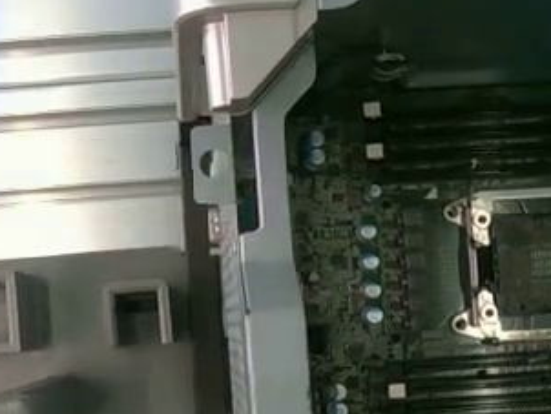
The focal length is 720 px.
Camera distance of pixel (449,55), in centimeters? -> 34.0 cm.
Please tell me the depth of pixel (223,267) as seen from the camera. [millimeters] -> 312 mm.
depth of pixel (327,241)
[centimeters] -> 36.2 cm.
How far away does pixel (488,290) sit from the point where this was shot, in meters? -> 0.366 m.
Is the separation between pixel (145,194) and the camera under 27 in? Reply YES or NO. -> YES.
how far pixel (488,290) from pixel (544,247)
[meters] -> 0.036 m.
